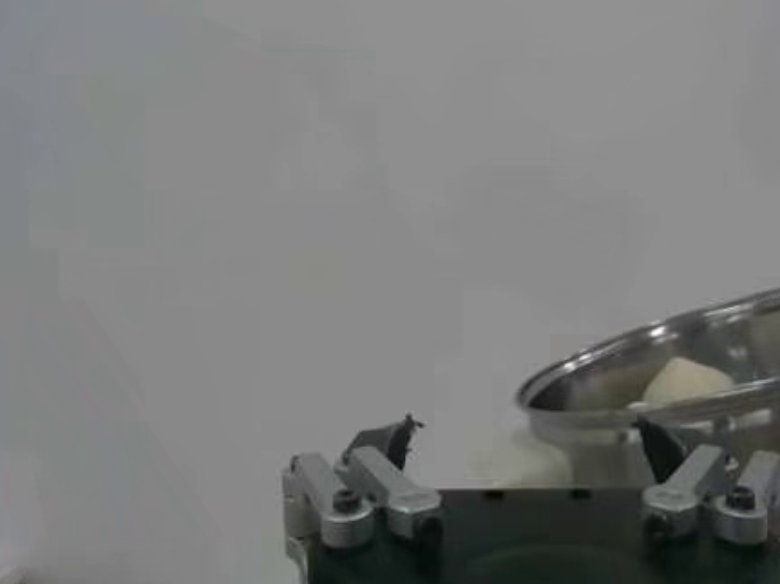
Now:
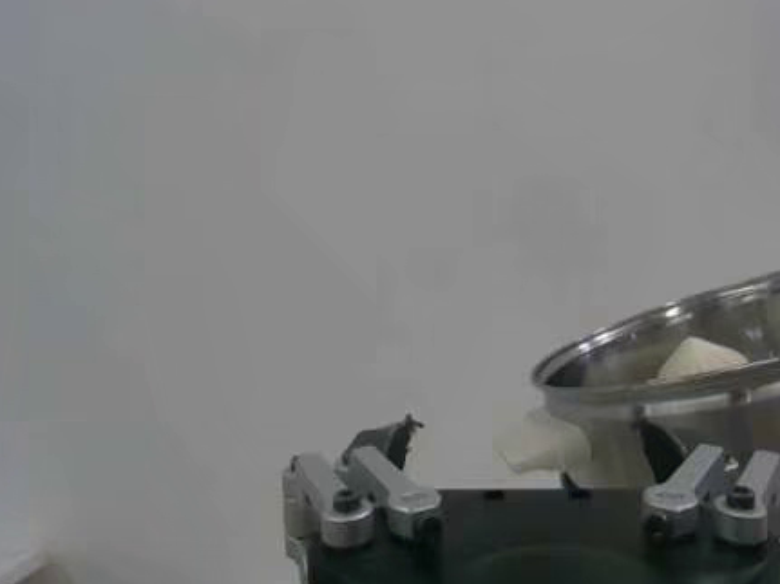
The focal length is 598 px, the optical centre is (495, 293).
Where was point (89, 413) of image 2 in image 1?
[70, 426]
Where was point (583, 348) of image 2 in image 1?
[568, 367]
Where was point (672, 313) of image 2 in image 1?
[658, 332]
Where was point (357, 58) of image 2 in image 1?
[348, 73]
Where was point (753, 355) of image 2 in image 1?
[738, 376]
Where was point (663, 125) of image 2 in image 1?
[652, 144]
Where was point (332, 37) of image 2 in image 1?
[323, 51]
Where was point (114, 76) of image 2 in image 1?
[103, 87]
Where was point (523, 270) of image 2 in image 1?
[512, 286]
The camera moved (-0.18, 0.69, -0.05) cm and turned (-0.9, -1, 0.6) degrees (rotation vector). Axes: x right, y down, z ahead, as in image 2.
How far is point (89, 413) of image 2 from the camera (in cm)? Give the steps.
Same point in image 1: (70, 426)
Lens distortion: small
Corrected for the turn = (70, 426) rotated by (0.9, 1, -0.6) degrees = (88, 419)
Shift in y = 419 − 413 = 6 px, too small to triangulate
Depth ≈ 67.2 cm
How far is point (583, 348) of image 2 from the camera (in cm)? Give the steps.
Same point in image 1: (568, 367)
Lens distortion: small
Corrected for the turn = (568, 367) rotated by (0.9, 1, -0.6) degrees = (579, 357)
Shift in y = 357 − 348 = 9 px, too small to triangulate
Depth ≈ 47.3 cm
